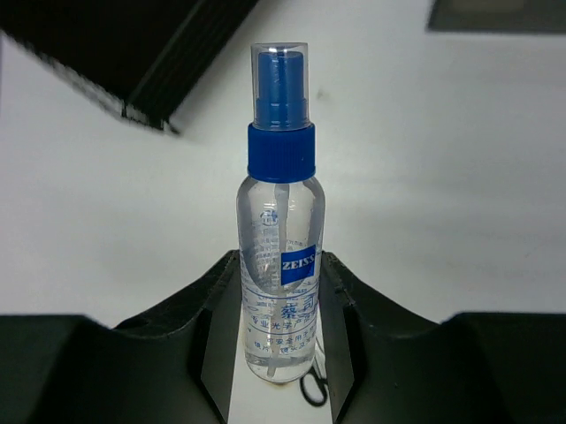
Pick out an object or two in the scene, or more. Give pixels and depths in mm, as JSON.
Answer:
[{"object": "spray bottle", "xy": [281, 213], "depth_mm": 120}]

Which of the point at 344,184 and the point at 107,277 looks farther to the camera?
the point at 107,277

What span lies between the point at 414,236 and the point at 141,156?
1.142ft

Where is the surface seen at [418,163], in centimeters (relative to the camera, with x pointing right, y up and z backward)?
(14.9, 5.0, -37.3)

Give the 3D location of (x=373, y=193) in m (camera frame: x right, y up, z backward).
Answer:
(0.103, 0.020, -0.385)

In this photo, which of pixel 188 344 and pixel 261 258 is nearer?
pixel 188 344

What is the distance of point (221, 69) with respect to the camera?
1.385ft

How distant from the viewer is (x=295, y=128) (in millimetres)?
113

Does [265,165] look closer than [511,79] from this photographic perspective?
Yes

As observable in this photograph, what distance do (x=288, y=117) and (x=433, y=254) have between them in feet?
1.038

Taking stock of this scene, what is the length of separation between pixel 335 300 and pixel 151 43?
440mm

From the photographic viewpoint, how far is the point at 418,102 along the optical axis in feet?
1.218

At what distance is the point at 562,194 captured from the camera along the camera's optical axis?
1.124 ft

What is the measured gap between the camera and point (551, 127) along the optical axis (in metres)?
0.343

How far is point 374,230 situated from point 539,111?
20.2 cm

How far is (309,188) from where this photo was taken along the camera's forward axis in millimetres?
122

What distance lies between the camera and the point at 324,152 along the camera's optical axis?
15.61 inches

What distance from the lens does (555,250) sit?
345mm
